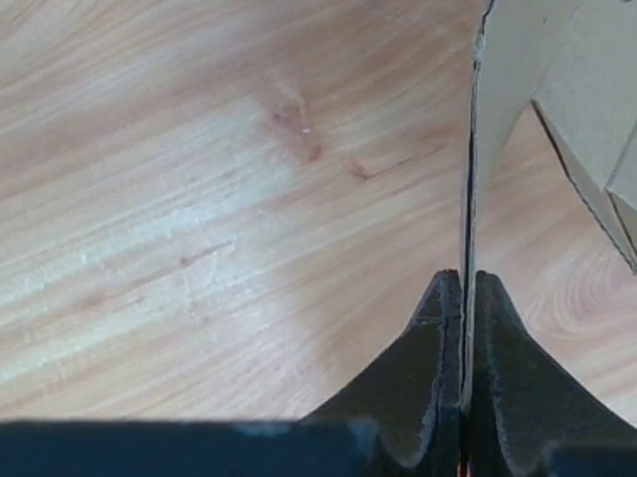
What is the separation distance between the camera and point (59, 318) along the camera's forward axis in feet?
1.011

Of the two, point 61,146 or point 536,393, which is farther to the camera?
point 61,146

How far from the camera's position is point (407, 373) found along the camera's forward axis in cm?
9.2

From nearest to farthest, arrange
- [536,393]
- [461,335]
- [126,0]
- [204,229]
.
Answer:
[536,393] → [461,335] → [126,0] → [204,229]

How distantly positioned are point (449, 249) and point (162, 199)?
0.115 metres

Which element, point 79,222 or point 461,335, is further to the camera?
point 79,222

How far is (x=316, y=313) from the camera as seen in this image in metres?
0.308

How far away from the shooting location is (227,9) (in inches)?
11.04

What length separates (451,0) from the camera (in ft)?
0.914

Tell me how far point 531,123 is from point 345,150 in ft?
0.254

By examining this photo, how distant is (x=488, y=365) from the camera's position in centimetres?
9.3

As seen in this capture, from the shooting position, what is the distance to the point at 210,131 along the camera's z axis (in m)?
0.291

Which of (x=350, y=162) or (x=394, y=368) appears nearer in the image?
(x=394, y=368)

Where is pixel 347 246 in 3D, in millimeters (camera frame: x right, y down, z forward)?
(13, 3, 301)

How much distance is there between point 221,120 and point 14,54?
74mm

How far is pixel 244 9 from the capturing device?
280 mm

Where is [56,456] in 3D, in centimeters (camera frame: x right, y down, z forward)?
(-1.1, 1.0, 3.6)

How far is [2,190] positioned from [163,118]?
0.064 metres

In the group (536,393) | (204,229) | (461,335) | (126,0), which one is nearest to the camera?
(536,393)

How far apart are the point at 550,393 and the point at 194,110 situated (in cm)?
22.9

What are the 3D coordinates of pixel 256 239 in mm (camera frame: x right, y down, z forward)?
(-23, 0, 301)

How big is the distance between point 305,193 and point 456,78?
7.6cm

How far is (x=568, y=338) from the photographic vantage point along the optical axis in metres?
0.311
